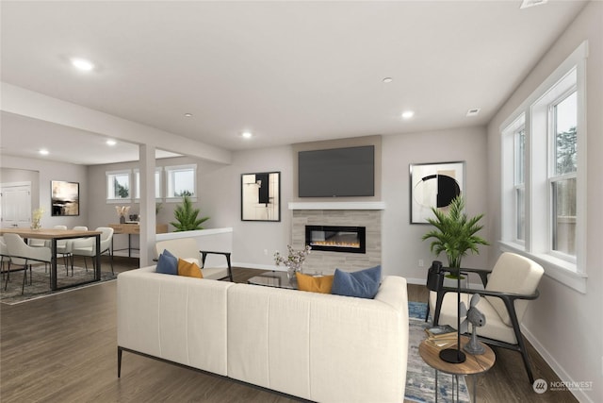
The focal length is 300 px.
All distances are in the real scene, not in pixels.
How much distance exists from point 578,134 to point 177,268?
3.05 m

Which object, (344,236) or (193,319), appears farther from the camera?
(344,236)

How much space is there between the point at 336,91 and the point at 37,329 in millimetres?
4088

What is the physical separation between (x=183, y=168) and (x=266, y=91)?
15.0 ft

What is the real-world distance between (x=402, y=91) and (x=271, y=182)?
11.4ft

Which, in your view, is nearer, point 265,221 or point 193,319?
point 193,319

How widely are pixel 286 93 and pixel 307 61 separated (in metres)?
0.78

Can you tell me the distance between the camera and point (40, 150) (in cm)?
645

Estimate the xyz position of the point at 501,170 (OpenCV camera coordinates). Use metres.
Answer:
(2.58, -0.40, 3.80)

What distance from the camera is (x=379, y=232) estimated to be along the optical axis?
517 centimetres

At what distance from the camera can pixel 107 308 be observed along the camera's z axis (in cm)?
377

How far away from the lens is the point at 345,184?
5441mm

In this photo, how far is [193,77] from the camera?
2949 millimetres

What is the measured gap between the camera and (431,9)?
1943 mm

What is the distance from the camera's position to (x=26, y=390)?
2062 mm

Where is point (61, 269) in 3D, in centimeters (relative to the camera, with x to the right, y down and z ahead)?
(-492, 139, 607)

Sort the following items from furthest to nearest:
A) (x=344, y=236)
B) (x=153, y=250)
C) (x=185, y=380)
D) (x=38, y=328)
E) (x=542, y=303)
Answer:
(x=344, y=236), (x=153, y=250), (x=38, y=328), (x=542, y=303), (x=185, y=380)

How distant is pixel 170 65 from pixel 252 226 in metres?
4.08

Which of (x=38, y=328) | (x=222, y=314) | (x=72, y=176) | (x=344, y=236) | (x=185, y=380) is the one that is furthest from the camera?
(x=72, y=176)

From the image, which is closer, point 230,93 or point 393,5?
point 393,5

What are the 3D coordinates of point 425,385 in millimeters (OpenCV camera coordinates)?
(899, 1333, 2143)

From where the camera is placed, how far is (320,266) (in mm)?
5570

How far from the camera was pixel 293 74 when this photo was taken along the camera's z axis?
2.88 meters
